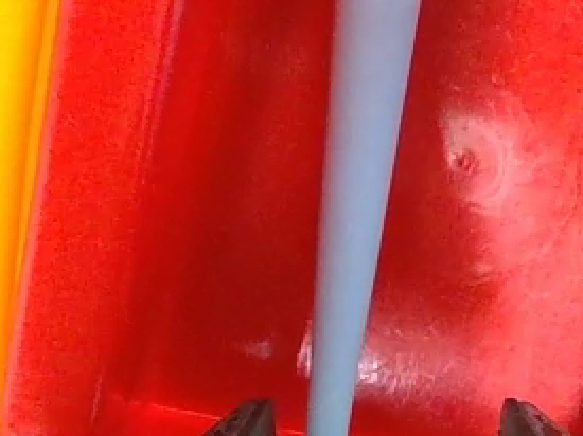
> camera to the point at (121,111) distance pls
82 millimetres
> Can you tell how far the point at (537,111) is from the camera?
155 millimetres
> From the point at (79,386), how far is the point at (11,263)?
14 millimetres
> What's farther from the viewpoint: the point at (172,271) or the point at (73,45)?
the point at (172,271)
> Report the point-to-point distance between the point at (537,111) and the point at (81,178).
98 millimetres
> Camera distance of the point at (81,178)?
83 millimetres
